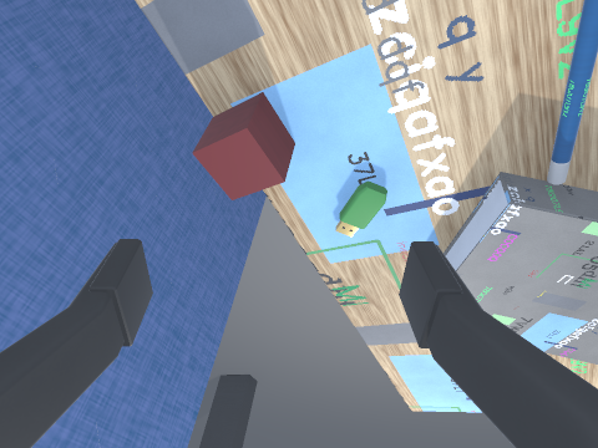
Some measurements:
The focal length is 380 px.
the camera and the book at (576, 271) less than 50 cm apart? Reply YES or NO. YES.
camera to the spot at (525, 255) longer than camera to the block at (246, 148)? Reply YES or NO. YES.
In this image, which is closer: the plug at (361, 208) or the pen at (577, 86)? The pen.
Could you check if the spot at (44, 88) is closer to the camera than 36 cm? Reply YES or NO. NO.
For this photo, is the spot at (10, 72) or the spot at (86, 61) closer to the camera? The spot at (10, 72).
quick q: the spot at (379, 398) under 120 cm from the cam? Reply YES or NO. NO.
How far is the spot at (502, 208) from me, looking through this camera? Approx. 20.4 cm.
